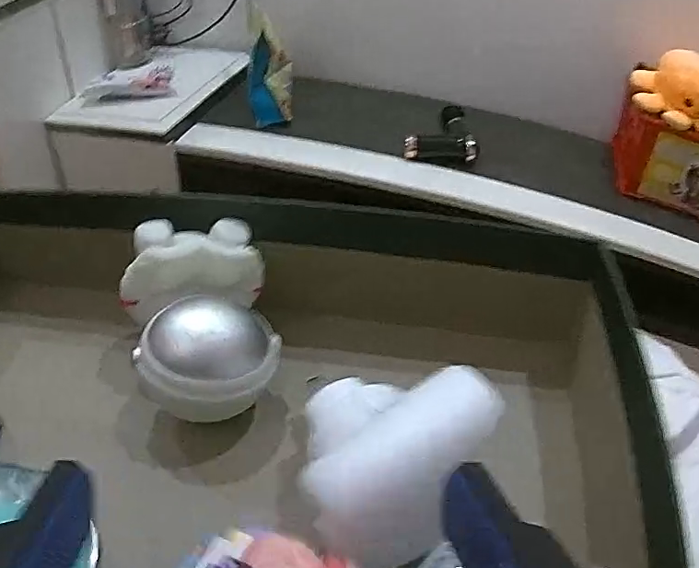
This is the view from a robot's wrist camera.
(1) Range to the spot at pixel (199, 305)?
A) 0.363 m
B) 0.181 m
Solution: B)
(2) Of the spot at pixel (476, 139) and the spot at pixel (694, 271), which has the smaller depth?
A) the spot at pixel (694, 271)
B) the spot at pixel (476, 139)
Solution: A)
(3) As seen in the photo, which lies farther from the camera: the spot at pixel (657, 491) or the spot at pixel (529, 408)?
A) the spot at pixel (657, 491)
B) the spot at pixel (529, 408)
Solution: B)
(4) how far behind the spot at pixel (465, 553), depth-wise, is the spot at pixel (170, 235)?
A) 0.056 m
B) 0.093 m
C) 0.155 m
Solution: B)
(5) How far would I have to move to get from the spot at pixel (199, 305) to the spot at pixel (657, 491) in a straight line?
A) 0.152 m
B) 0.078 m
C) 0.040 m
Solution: A)
